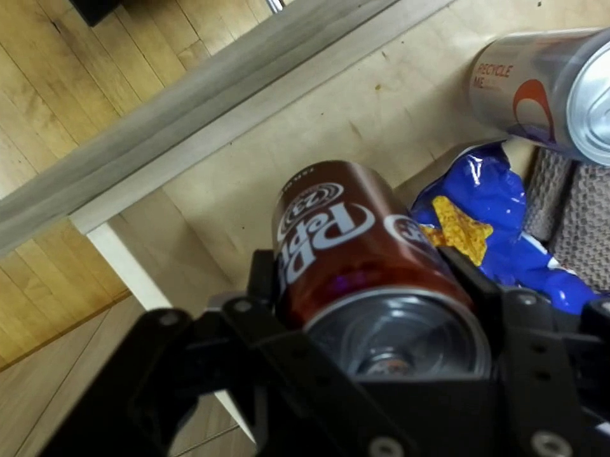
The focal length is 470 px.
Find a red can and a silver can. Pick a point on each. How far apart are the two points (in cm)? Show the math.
Red can: pixel (374, 297), depth ≈ 12.1 cm
Silver can: pixel (572, 86), depth ≈ 18.9 cm
Difference in the image plane ≈ 12.2 cm
Depth difference = 18.9 - 12.1 = 6.8 cm
Distance = √(difference in the image plane² + depth difference²) = √(12.2² + 6.8²) = 14.0 cm
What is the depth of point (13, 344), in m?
1.199
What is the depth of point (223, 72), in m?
0.190
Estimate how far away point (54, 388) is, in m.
0.808
